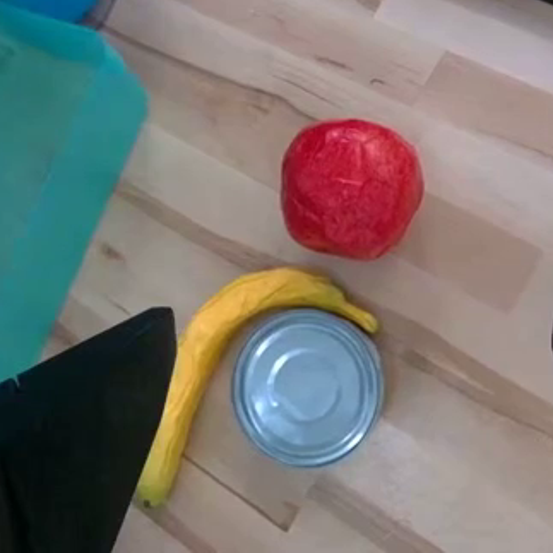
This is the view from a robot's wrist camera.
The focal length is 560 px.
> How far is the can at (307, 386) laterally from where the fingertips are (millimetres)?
Should be 20 mm left.
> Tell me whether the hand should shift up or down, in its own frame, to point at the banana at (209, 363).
It's down.
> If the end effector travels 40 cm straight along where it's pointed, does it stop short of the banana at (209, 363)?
No.
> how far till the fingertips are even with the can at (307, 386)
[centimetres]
Something like 16.8 cm.
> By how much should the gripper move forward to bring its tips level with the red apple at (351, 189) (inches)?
That'd be 6.8 in.
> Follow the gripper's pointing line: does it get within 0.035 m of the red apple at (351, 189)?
Yes.
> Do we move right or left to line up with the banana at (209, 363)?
Left for the banana at (209, 363).
